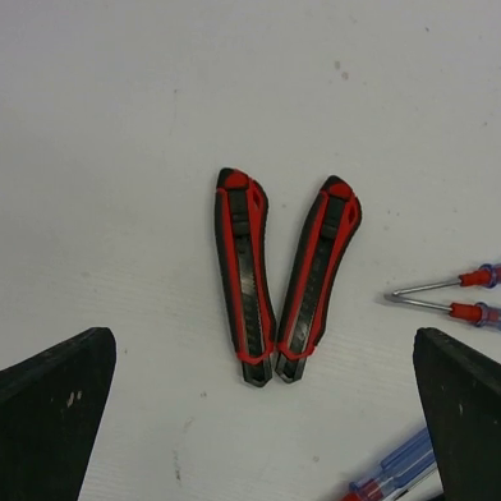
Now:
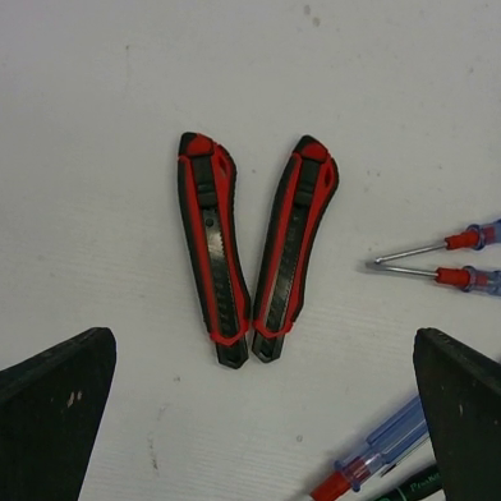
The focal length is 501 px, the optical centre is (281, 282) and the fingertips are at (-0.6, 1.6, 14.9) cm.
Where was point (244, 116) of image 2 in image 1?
[277, 156]
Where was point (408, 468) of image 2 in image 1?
[420, 495]
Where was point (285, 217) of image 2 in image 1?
[311, 248]
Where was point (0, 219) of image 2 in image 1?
[51, 238]
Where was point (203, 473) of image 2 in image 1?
[223, 487]
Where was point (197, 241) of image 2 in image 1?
[230, 267]
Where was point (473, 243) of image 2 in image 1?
[485, 281]
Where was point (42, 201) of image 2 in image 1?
[90, 223]
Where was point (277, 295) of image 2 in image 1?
[301, 320]
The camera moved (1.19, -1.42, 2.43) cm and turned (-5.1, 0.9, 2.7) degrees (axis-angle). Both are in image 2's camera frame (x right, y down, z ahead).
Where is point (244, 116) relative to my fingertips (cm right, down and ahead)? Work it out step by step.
Same point in image 1: (277, 156)
Lens distortion: small
Without the rotation = (277, 156) rotated by (5.1, -0.9, -2.7) degrees = (262, 108)
Parallax in x = 262 - 244 = 18 px
Pixels from centre = 262 - 281 = -19 px
Depth = (focal length * move right - pixels from centre * move ahead) / parallax = (501 * 1.19 - (-19) * 2.43) / 18 = (596.19 - (-46.17)) / 18 = 642.36 / 18 = 35.7 cm
Right of the camera = (x - centre x) * depth / focal length = (244 - 281) * 35.7 / 501 = -2.6 cm
Down from the camera = (y - centre y) * depth / focal length = (116 - 282) * 35.7 / 501 = -11.8 cm
From the fingertips = (right, down, depth) - fingertips = (-2.6, -11.8, 35.7) - (-0.6, 1.6, 14.9) = (-2.0, -13.4, 20.8) cm
Would closing now pinch that exact spot? no
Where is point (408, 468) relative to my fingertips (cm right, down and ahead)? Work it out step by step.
Same point in image 1: (420, 495)
Lens distortion: small
Without the rotation = (420, 495) rotated by (5.1, -0.9, -2.7) degrees = (416, 437)
Parallax in y = 437 - 468 = -31 px
Pixels from centre = 437 - 282 = 155 px
Depth = (focal length * move down - pixels from centre * move ahead) / parallax = (501 * (-1.42) - 155 * 2.43) / (-31) = (-711.42 - 376.65) / (-31) = -1088.07 / (-31) = 35.1 cm
Right of the camera = (x - centre x) * depth / focal length = (408 - 281) * 35.1 / 501 = 8.9 cm
Down from the camera = (y - centre y) * depth / focal length = (468 - 282) * 35.1 / 501 = 13.0 cm
From the fingertips = (right, down, depth) - fingertips = (8.9, 13.0, 35.1) - (-0.6, 1.6, 14.9) = (9.5, 11.4, 20.2) cm
Would closing now pinch that exact spot? no
